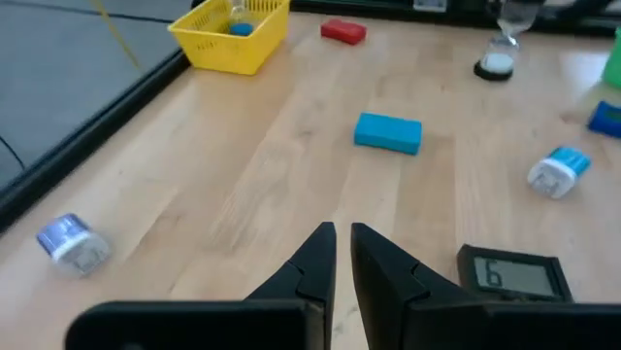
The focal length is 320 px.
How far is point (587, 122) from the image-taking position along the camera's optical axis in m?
0.326

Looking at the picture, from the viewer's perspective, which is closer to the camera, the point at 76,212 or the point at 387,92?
the point at 76,212

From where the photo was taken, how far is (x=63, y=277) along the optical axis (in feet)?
0.742

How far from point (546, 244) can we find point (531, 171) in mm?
64

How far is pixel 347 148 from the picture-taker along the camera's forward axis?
0.312 meters

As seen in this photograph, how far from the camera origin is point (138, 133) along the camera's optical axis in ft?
1.099

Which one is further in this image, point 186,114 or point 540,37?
point 540,37

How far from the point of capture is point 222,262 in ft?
0.760

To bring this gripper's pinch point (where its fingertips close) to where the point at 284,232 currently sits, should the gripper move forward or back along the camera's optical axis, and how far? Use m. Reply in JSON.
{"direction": "forward", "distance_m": 0.138}

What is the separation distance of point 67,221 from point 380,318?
244 mm

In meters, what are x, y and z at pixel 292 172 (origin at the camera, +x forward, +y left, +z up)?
(0.292, 0.019, 0.005)

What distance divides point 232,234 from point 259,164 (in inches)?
3.07

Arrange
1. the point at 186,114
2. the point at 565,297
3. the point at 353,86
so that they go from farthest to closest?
the point at 353,86
the point at 186,114
the point at 565,297

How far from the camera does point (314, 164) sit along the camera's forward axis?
29.7cm

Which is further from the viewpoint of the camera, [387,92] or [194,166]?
[387,92]

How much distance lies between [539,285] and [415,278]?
19.0 centimetres

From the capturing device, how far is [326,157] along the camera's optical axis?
0.303 m

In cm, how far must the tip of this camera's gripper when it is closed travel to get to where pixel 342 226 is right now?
14.3

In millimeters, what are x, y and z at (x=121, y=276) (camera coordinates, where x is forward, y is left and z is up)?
(226, 139, -71)

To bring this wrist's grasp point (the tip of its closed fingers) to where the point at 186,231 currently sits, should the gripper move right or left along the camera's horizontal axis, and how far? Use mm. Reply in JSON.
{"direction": "left", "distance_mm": 111}

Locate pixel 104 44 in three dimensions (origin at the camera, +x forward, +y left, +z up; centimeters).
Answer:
(232.9, 156.4, 100.2)

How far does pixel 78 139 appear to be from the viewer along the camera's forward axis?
0.994ft

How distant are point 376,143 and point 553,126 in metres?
0.192

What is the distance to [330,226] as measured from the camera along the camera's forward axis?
0.103m

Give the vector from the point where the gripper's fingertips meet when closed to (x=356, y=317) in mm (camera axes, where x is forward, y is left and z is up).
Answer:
(94, -18, -71)

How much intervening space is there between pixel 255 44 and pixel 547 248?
0.358 meters

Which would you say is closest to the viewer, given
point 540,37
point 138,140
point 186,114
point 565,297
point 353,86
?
point 565,297
